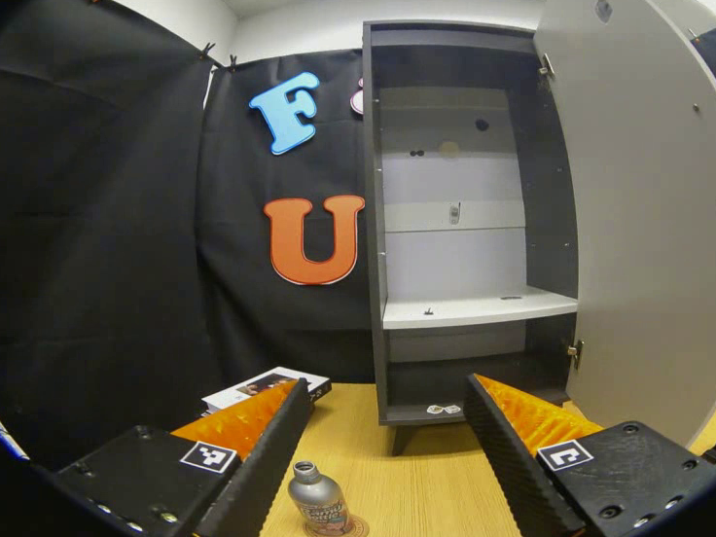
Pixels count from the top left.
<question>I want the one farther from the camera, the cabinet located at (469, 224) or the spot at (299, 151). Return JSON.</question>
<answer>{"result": "spot at (299, 151)"}</answer>
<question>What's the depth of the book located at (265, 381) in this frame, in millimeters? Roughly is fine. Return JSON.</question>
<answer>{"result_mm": 644}</answer>
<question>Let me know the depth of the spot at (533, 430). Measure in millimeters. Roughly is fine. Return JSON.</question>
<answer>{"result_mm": 85}</answer>
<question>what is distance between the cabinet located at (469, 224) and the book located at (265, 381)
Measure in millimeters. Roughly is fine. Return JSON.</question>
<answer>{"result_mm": 618}</answer>
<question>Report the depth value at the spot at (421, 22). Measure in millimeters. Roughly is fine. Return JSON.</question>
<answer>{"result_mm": 394}</answer>
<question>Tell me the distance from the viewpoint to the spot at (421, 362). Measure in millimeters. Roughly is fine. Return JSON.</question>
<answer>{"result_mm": 681}</answer>
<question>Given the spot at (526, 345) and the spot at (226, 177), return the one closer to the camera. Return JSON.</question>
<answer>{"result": "spot at (526, 345)"}</answer>
